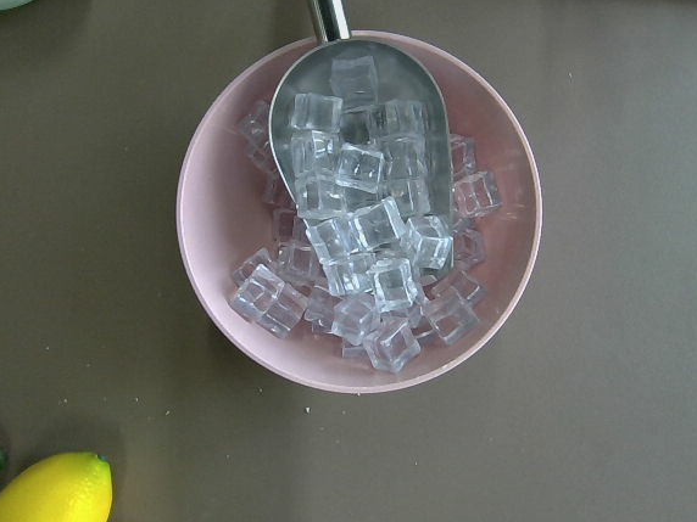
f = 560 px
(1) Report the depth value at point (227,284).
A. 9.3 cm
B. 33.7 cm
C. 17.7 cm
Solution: B
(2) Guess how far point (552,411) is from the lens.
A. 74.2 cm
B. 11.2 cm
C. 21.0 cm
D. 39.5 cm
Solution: D
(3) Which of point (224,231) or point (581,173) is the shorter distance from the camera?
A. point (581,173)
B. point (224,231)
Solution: B
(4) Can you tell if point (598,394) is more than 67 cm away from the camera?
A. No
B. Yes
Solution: A
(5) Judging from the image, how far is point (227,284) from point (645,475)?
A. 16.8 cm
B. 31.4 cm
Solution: B
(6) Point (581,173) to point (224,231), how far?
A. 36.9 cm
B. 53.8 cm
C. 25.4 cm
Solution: C
